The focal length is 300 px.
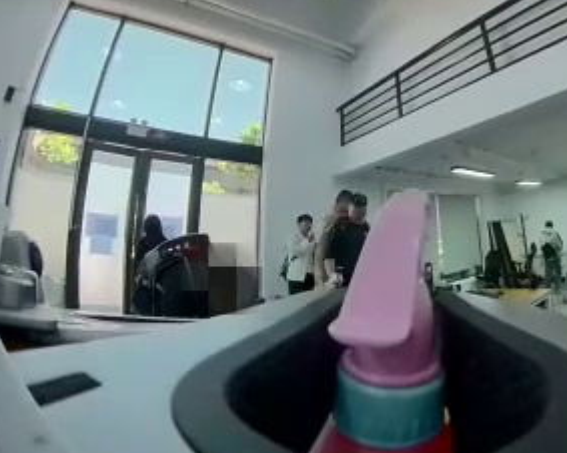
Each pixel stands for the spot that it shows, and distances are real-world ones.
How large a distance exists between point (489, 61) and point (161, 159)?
3.763m

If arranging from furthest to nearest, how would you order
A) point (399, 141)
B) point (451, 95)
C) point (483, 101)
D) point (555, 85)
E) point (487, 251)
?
point (487, 251)
point (399, 141)
point (451, 95)
point (483, 101)
point (555, 85)

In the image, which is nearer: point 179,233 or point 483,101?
point 483,101

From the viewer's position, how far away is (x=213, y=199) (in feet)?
13.018

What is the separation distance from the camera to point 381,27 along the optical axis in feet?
11.460

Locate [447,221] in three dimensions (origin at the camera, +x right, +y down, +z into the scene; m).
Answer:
(2.962, 0.019, 5.084)

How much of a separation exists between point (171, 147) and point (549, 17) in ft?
13.905

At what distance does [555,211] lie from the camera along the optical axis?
14.152 feet

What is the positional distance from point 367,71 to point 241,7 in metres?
1.978

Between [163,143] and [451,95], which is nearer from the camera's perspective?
[451,95]

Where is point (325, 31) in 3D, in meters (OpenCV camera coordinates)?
(0.479, -2.994, 4.095)

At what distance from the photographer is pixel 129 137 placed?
359.2 centimetres

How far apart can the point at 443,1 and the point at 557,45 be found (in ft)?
5.728

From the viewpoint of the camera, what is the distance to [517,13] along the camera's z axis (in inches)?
62.28

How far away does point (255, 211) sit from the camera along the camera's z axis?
4.134 meters

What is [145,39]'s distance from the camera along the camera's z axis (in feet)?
12.017

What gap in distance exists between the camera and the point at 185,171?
3859 millimetres

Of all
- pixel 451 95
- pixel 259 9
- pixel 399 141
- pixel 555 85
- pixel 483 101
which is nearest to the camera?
pixel 555 85

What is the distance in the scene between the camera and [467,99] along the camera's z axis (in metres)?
2.102

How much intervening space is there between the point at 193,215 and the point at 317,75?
8.711 ft

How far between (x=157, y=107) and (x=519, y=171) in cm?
541.0

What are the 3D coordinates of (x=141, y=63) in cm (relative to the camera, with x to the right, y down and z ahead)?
(-196.2, -193.4, 366.1)

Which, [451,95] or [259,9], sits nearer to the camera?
[451,95]
